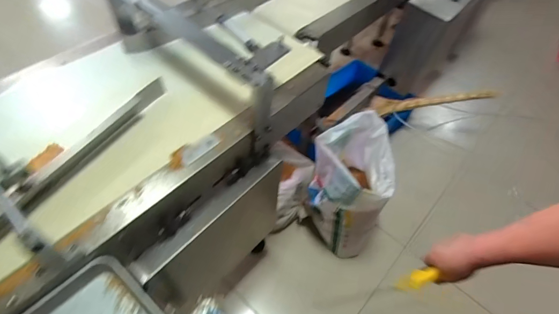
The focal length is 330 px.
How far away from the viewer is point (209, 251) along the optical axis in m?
1.155

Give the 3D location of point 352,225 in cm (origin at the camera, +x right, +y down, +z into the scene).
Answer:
(24.7, 23.2, 111.4)

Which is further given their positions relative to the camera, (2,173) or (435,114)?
(435,114)

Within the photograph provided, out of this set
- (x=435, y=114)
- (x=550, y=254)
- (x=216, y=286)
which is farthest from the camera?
(x=435, y=114)

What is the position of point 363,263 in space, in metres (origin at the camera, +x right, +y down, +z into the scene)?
(0.326, 0.413, 1.265)

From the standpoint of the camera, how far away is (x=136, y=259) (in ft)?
2.029

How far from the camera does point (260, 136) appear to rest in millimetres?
720

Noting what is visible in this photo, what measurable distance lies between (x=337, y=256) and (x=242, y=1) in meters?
0.948

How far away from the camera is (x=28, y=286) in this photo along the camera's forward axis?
0.479 meters

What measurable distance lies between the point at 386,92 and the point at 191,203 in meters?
1.232

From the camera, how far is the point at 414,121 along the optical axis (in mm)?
1745

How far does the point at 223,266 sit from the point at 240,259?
0.062 metres

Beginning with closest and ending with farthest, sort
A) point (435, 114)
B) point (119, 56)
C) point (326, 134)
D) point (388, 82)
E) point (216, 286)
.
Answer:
point (119, 56)
point (326, 134)
point (216, 286)
point (388, 82)
point (435, 114)

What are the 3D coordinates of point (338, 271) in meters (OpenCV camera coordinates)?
(0.223, 0.434, 1.244)

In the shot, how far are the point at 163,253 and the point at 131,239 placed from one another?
0.243 feet

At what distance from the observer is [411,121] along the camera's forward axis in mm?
1740

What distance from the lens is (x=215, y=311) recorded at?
0.526m

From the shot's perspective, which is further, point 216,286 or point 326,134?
point 216,286

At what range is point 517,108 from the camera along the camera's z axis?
193.7cm

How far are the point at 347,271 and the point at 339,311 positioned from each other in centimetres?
14.3

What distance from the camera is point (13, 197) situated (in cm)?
50.1

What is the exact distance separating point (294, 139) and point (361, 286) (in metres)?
0.643

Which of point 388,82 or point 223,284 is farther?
point 388,82
